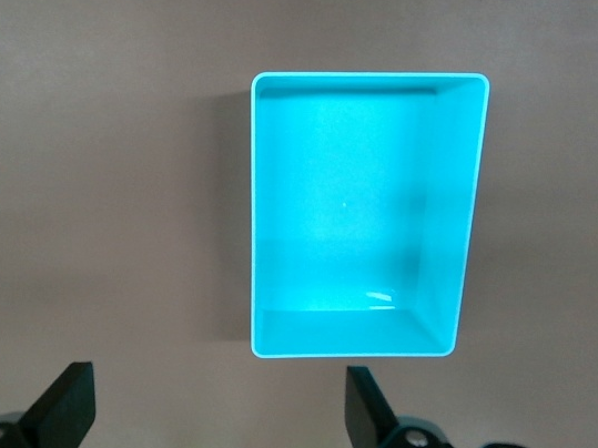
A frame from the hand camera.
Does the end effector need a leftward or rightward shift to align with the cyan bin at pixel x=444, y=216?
right
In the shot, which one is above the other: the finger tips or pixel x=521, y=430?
the finger tips
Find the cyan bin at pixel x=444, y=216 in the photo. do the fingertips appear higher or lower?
lower
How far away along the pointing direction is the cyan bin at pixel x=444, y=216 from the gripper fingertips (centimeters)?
31.1 cm
